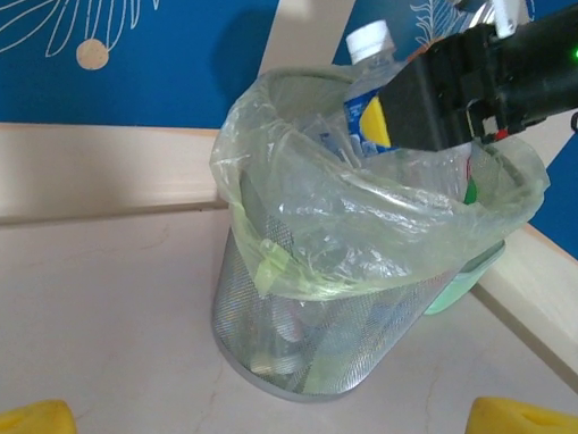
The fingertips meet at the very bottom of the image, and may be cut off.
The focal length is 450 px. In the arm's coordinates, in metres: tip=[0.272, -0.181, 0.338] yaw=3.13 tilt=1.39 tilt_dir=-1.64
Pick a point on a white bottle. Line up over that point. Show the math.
White bottle: at (371, 49)
Spot straight below the gripper: below the image
Gap right in the image ~ 0.072 m
Gap up in the image ~ 0.307 m
Image right, in the arm's axes = (cos(yaw), sin(yaw)) = (cos(3.13), sin(3.13)) = (-1.000, 0.012)
Image up, in the arm's axes = (-sin(yaw), cos(yaw)) = (-0.012, -1.000)
Move = gap right * image right + gap up * image up = 0.072 * (-1.000, 0.012) + 0.307 * (-0.012, -1.000) = (-0.076, -0.306) m
Goal = tip + move = (0.272, -0.181) + (-0.076, -0.306) = (0.196, -0.487) m
Length of the move = sqrt((-0.076)**2 + (-0.306)**2) = 0.315 m
Lined up before the move (within 0.02 m)? 0.315 >= 0.02, so no
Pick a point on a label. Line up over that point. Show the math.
Label: at (351, 115)
Spot straight below the gripper: below the image
Gap right in the image ~ 0.073 m
Gap up in the image ~ 0.290 m
Image right, in the arm's axes = (cos(yaw), sin(yaw)) = (cos(3.13), sin(3.13)) = (-1.000, 0.012)
Image up, in the arm's axes = (-sin(yaw), cos(yaw)) = (-0.012, -1.000)
Move = gap right * image right + gap up * image up = 0.073 * (-1.000, 0.012) + 0.290 * (-0.012, -1.000) = (-0.076, -0.289) m
Goal = tip + move = (0.272, -0.181) + (-0.076, -0.289) = (0.196, -0.470) m
Length of the move = sqrt((-0.076)**2 + (-0.289)**2) = 0.299 m
Lined up before the move (within 0.02 m)? 0.299 >= 0.02, so no
